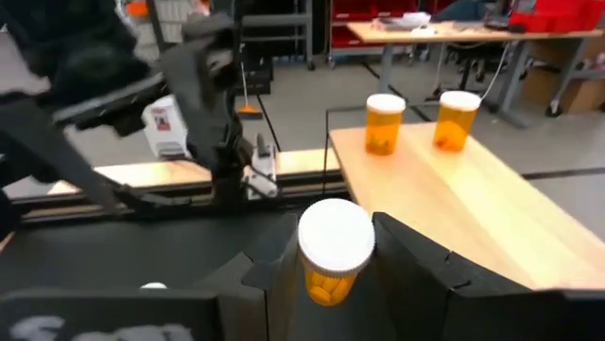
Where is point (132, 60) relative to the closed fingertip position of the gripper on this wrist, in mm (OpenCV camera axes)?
(-119, -89, 82)

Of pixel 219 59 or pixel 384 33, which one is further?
pixel 384 33

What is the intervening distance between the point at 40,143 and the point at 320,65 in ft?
14.41

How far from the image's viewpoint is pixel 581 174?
206.2 centimetres

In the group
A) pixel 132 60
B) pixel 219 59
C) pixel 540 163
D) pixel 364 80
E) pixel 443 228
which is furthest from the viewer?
pixel 364 80

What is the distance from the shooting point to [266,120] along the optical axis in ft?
9.24

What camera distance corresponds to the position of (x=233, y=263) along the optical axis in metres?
0.07

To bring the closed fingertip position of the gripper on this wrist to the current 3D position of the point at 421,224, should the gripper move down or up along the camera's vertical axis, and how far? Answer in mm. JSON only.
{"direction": "down", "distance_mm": 31}

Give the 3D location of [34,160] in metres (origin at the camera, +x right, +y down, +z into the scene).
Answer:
(-0.152, -0.006, 0.170)

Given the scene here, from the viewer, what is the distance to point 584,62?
2.61m

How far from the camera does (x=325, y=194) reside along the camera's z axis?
0.53 metres

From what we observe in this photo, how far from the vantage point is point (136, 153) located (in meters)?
2.36

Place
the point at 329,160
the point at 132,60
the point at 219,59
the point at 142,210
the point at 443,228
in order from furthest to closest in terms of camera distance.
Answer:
the point at 329,160 → the point at 142,210 → the point at 443,228 → the point at 219,59 → the point at 132,60

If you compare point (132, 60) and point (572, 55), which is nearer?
point (132, 60)

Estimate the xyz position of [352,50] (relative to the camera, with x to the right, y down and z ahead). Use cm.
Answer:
(65.5, -164.6, 414.5)

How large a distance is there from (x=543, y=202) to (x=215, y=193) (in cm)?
44.4

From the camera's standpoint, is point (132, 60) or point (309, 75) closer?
point (132, 60)

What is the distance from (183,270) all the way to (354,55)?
4375 millimetres

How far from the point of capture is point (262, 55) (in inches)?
152.70

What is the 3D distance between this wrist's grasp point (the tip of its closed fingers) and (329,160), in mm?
514

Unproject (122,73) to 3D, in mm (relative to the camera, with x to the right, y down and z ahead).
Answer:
(-114, -62, 190)

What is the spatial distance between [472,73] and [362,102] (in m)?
1.13

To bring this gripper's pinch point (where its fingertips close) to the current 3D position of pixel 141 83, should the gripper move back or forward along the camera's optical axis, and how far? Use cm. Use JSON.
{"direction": "forward", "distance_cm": 9.1}

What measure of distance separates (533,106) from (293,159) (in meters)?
3.31

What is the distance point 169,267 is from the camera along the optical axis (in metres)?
0.43

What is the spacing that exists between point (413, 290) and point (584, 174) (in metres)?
2.74

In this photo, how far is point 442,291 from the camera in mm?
60
